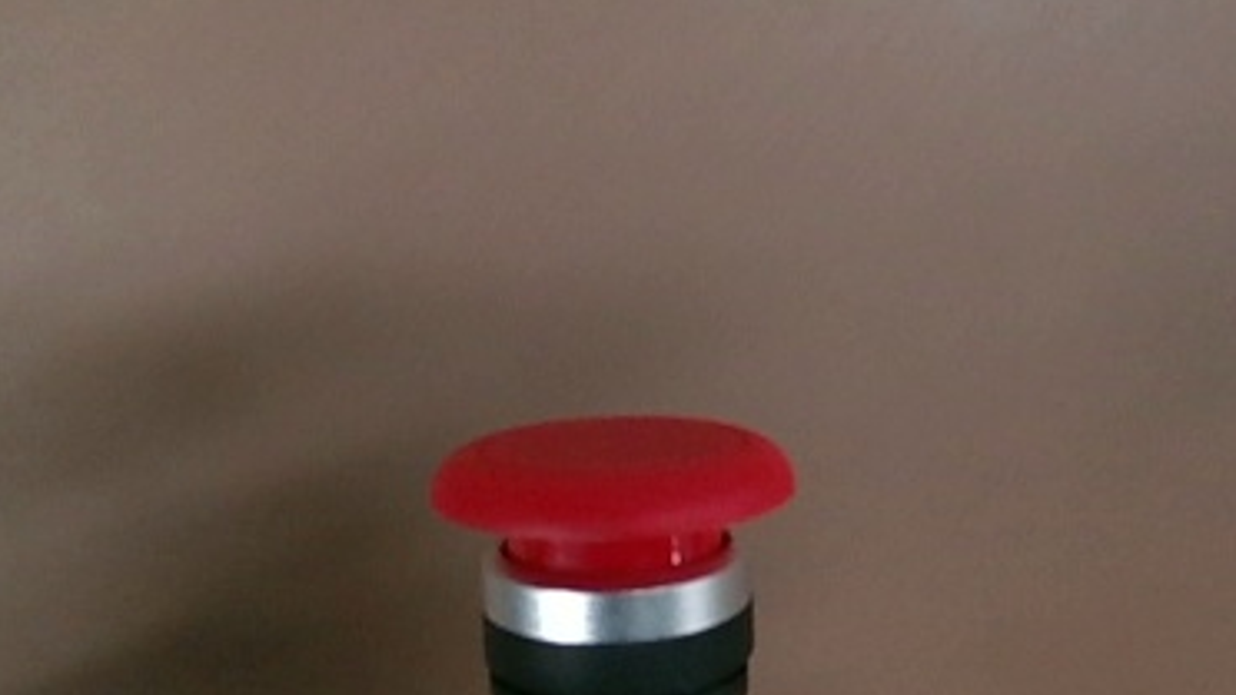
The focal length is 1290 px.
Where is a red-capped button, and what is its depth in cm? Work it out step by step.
Pixel: (599, 500)
Opposite edges: (433, 500), (785, 500)
Span in the image = 785 - 433 = 352 px
Real span: about 3.6 cm
Distance = focal length * real span / span in the image = 1290 * 3.6 / 352 = 13.2 cm
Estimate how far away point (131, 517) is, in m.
0.402
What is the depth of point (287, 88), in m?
0.379
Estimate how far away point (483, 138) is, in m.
0.383
